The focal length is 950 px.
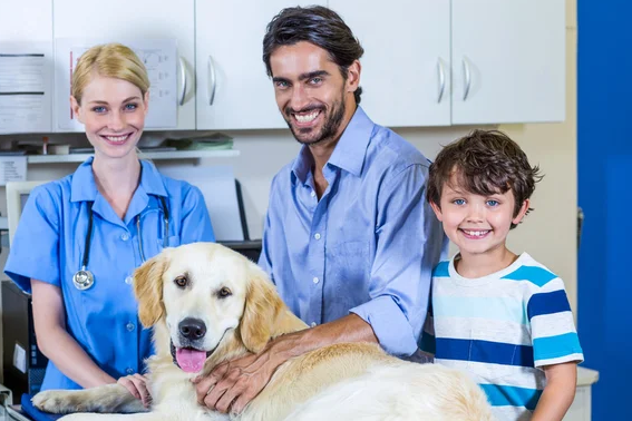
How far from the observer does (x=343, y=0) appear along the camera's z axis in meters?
3.27

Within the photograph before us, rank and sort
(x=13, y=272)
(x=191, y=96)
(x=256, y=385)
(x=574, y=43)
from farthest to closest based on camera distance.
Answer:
(x=574, y=43)
(x=191, y=96)
(x=13, y=272)
(x=256, y=385)

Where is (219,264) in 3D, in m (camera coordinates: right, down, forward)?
(-0.18, 0.10, 1.73)

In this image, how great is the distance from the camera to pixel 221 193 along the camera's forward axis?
3329 millimetres

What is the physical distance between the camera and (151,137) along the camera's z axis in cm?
333

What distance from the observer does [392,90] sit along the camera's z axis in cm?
337

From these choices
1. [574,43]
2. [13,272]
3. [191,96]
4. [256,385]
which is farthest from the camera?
[574,43]

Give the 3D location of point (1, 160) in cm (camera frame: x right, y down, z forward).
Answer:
(-100, -16, 302)

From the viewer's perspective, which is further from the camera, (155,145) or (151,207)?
(155,145)

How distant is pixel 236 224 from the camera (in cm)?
331

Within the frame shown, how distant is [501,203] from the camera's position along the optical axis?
175cm

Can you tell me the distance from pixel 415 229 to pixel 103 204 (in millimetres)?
857

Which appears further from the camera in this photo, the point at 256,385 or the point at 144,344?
the point at 144,344

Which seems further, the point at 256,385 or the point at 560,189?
the point at 560,189

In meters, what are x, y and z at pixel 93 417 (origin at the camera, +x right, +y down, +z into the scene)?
(-0.40, 0.37, 1.73)

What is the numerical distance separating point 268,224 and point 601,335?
2507 millimetres

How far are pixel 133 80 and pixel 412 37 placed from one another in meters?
1.32

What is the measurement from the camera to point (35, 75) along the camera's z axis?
2907mm

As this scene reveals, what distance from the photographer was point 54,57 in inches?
115

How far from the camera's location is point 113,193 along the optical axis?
2397mm

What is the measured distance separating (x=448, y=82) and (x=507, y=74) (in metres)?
0.26

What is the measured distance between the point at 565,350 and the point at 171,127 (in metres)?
1.79

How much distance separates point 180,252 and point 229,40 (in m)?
1.51
